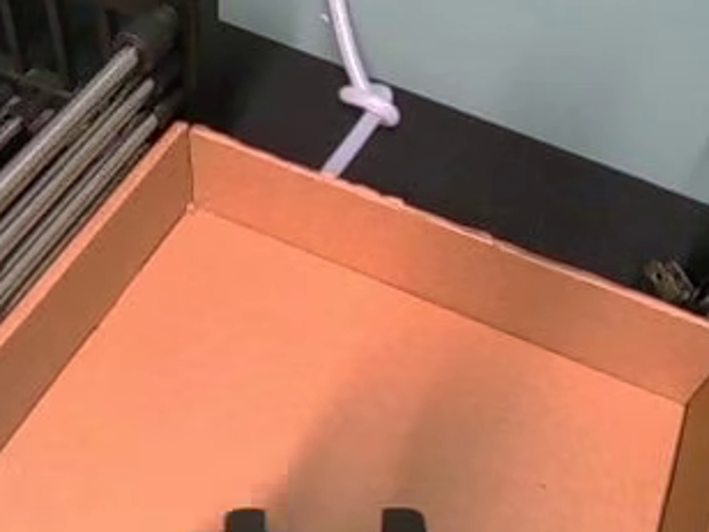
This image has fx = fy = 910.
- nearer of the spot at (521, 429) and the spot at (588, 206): the spot at (521, 429)
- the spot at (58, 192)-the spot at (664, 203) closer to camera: the spot at (58, 192)
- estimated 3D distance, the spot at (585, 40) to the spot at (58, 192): 20.8 centimeters
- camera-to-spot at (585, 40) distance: 35.4 centimeters
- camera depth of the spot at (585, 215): 35.9 centimeters
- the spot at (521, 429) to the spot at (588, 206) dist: 10.9 centimeters
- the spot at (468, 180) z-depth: 36.6 centimeters
